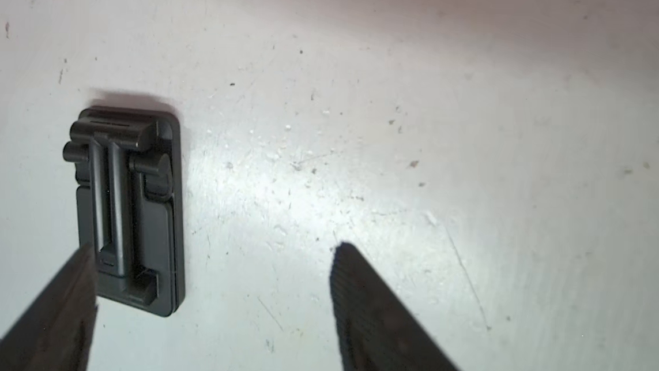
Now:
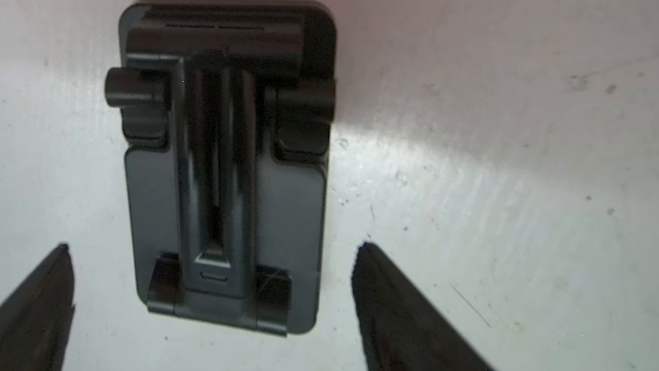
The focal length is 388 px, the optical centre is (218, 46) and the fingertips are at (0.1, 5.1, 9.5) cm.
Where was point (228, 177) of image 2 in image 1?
[116, 207]
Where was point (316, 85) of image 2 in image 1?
[157, 156]
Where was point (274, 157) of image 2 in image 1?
[144, 197]
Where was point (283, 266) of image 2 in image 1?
[153, 267]
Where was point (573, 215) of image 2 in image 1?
[312, 250]
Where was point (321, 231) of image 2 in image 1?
[170, 245]
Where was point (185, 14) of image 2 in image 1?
[102, 115]
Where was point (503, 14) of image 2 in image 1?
[255, 125]
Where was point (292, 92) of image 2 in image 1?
[141, 160]
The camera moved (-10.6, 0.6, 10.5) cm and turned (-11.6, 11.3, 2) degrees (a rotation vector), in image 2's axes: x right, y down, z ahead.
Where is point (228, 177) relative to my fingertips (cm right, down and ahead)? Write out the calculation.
Match in image 1: (116, 207)
Lens distortion: small
With the camera's turn undone = (116, 207) rotated by (11.6, -11.3, -2) degrees = (43, 133)
Disparity in x = 43 − 228 = -185 px
Pixels from centre = 43 − 218 = -175 px
Depth = (focal length × move right − pixels from centre × move ahead) ÷ disparity = (388 × (-10.6) − (-175) × 10.5) ÷ (-185) = (-4112.8 − (-1837.5)) ÷ (-185) = -2275.3 ÷ (-185) = 12.3 cm
Right of the camera ≈ 0.3 cm
Down from the camera ≈ 3.9 cm
From the fingertips = (right, down, depth) − fingertips = (0.3, 3.9, 12.3) − (0.1, 5.1, 9.5) = (0.2, -1.2, 2.8) cm
Between the fingers? no
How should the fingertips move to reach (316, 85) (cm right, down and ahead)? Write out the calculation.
Match in image 1: (157, 156)
Lens distortion: small
With the camera's turn undone = (157, 156) rotated by (11.6, -11.3, -2) degrees = (81, 81)
Disparity in x = 81 − 316 = -235 px
Pixels from centre = 81 − 218 = -137 px
Depth = (focal length × move right − pixels from centre × move ahead) ÷ disparity = (388 × (-10.6) − (-137) × 10.5) ÷ (-235) = (-4112.8 − (-1438.5)) ÷ (-235) = -2674.3 ÷ (-235) = 11.4 cm
Right of the camera = (x − centre x) × depth ÷ focal length = (316 − 218) × 11.4 ÷ 388 = 2.9 cm
Down from the camera = (y − centre y) × depth ÷ focal length = (85 − 46) × 11.4 ÷ 388 = 1.1 cm
From the fingertips = (right, down, depth) − fingertips = (2.9, 1.1, 11.4) − (0.1, 5.1, 9.5) = (2.8, -4.0, 1.9) cm
Between the fingers? no
